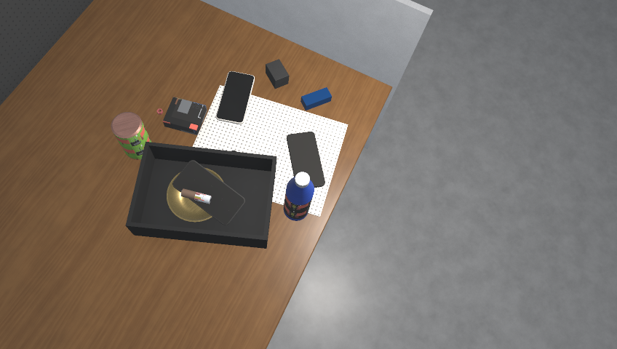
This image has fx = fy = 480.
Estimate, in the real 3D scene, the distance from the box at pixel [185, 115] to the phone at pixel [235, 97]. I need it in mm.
138mm.

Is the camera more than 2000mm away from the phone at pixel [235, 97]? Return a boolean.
False

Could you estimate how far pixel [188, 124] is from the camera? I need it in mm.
1176mm.

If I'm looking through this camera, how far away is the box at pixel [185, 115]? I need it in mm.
1184mm.

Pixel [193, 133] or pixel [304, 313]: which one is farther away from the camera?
Pixel [304, 313].

